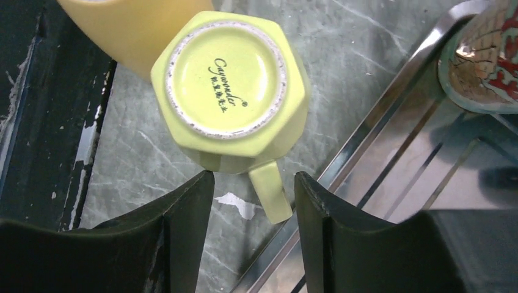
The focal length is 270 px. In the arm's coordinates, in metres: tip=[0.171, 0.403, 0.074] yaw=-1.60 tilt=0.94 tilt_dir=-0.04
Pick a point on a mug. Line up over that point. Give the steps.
Mug: pixel (231, 82)
Where the gripper would land: (253, 178)
Gap right in the picture: about -0.007 m
Gap up in the picture: about 0.041 m
Picture right, in the arm's axes = (cos(yaw), sin(yaw)) = (cos(-1.60), sin(-1.60)) = (-0.029, -1.000)
Picture up, in the arm's axes = (-sin(yaw), cos(yaw)) = (1.000, -0.029)
Move = gap right * picture right + gap up * picture up = -0.007 * (-0.029, -1.000) + 0.041 * (1.000, -0.029) = (0.041, 0.006) m
Target = tip + move = (0.171, 0.403) + (0.041, 0.006) = (0.212, 0.409) m
Distance to move = sqrt(0.041^2 + 0.006^2) = 0.041 m
Lined up already (within 0.02 m)? 0.041 >= 0.02, so no
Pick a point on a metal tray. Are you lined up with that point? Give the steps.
Metal tray: pixel (427, 157)
Where the gripper would land: (253, 178)
Gap right in the picture: about 0.141 m
Gap up in the picture: about 0.013 m
Picture right, in the arm's axes = (cos(yaw), sin(yaw)) = (cos(-1.60), sin(-1.60)) = (-0.029, -1.000)
Picture up, in the arm's axes = (-sin(yaw), cos(yaw)) = (1.000, -0.029)
Move = gap right * picture right + gap up * picture up = 0.141 * (-0.029, -1.000) + 0.013 * (1.000, -0.029) = (0.009, -0.141) m
Target = tip + move = (0.171, 0.403) + (0.009, -0.141) = (0.180, 0.262) m
Distance to move = sqrt(0.009^2 + (-0.141)^2) = 0.141 m
Lined up (within 0.02 m)? 0.141 >= 0.02, so no
